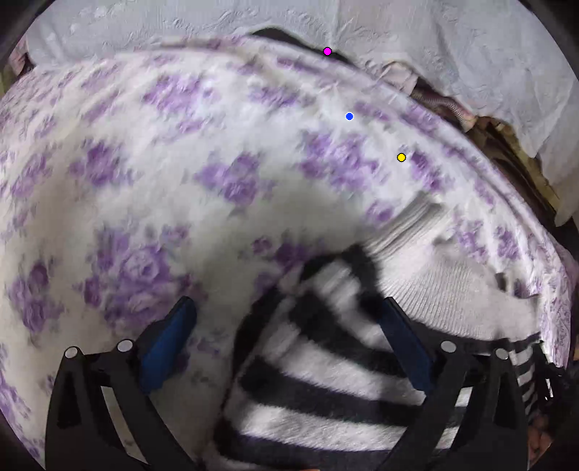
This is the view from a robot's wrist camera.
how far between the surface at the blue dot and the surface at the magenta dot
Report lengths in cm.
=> I get 20.7 cm.
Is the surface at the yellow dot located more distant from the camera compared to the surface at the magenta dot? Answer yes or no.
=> No.
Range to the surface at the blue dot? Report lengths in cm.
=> That's 17.8 cm.
